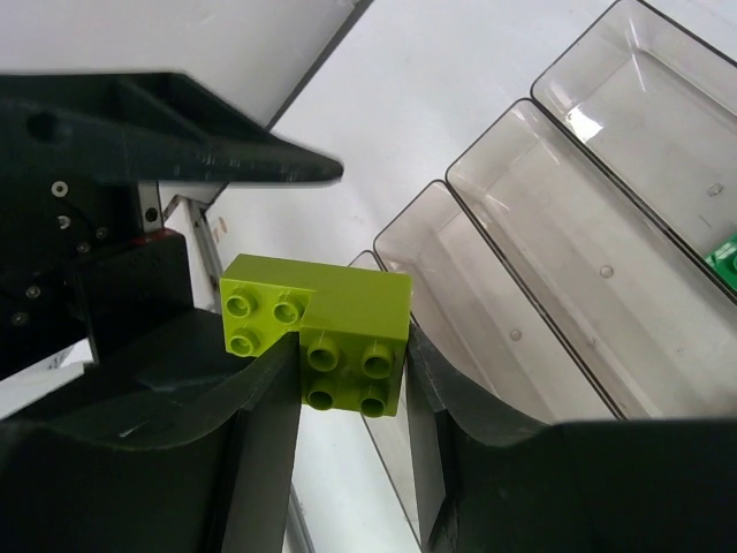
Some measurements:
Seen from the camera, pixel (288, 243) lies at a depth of 52 cm.
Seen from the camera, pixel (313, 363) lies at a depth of 13 cm.
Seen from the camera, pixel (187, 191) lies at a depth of 67 cm.
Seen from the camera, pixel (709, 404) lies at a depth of 26 cm.
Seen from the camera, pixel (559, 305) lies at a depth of 32 cm.
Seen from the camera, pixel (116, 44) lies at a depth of 50 cm.
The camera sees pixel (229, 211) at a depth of 61 cm.
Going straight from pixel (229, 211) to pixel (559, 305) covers 44 cm.
